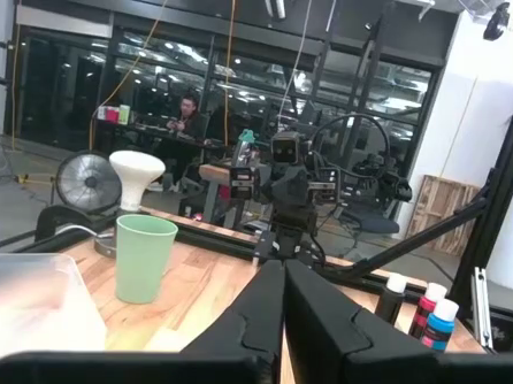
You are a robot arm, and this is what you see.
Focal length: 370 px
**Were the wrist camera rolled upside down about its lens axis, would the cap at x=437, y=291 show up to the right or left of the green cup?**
left

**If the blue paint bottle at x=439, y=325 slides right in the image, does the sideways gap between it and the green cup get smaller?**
no

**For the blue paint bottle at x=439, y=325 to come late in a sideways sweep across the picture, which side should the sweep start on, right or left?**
left

